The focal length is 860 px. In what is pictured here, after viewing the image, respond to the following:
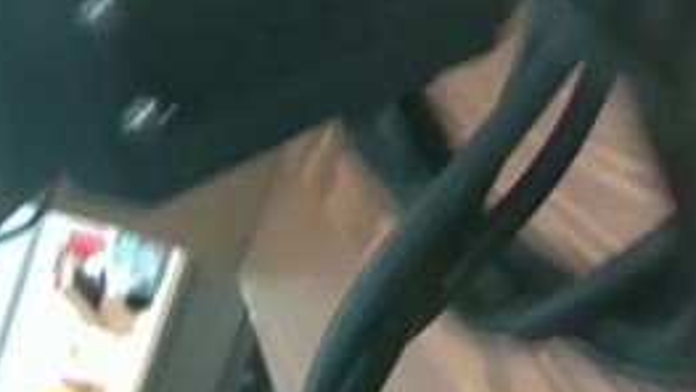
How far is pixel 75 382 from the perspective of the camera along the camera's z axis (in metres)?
2.270

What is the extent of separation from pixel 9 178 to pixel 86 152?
0.015m

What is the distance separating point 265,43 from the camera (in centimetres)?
13.2

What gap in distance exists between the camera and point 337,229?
65.7 centimetres

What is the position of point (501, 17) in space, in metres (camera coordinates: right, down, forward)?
(0.022, -0.025, 0.120)

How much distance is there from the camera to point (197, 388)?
90.77 inches

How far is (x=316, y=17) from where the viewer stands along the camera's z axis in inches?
5.03

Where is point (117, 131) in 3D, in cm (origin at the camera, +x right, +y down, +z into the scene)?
(-4.0, -1.1, 14.8)

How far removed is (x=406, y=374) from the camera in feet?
1.588

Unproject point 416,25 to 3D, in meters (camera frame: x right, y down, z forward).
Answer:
(0.010, -0.025, 0.125)

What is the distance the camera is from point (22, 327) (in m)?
2.357

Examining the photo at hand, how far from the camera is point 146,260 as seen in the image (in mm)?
2014

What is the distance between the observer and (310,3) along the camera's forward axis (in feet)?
0.415

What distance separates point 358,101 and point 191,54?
28 millimetres

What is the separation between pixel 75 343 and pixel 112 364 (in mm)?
168

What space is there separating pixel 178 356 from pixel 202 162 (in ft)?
6.861

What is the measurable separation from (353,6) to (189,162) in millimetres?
44
